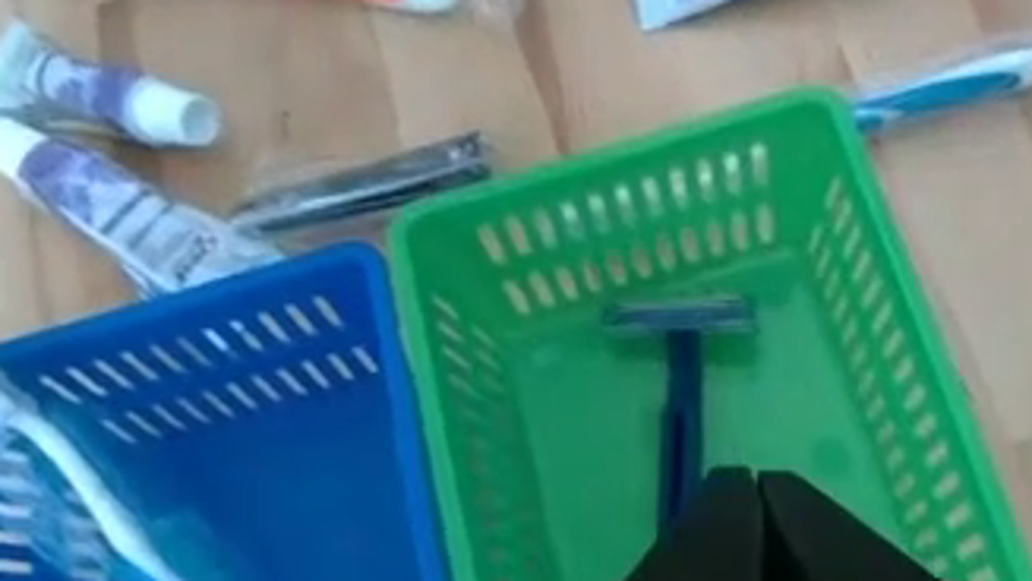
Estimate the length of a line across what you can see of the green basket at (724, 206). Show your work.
Real span ≈ 11.2 cm
Opposite edges: (432, 473), (952, 367)
Apparent span = √((952 − 432)² + (473 − 367)²) = 531 px
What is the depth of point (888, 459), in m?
0.26
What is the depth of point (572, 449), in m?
0.27
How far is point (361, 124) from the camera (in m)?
0.32
